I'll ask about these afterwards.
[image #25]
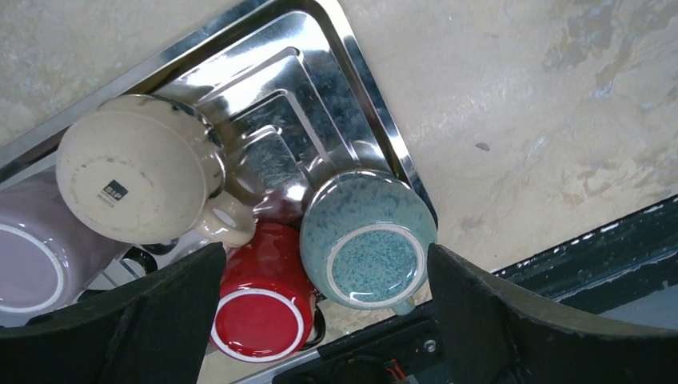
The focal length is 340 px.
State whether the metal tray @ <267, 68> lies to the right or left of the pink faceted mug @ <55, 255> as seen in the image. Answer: Right
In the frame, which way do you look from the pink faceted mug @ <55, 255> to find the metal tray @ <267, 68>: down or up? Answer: Up
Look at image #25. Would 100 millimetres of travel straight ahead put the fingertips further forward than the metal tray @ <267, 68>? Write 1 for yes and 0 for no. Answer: 0
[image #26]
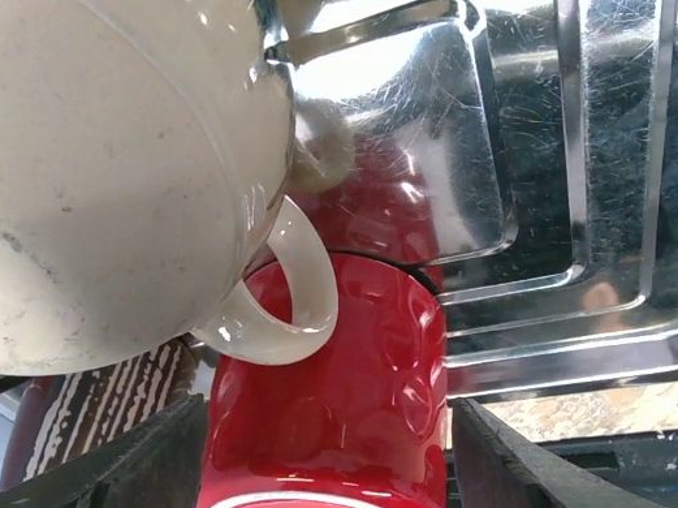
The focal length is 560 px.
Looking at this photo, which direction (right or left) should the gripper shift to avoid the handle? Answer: Right
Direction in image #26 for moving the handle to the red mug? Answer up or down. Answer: Down
